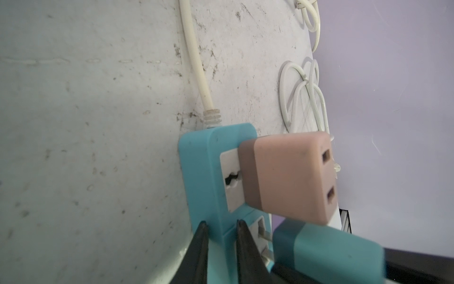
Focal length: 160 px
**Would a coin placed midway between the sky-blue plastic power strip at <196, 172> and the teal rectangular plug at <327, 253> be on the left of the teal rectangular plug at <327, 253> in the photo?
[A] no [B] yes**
B

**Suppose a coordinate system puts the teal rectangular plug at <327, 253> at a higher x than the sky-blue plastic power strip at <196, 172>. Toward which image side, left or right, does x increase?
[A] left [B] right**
B

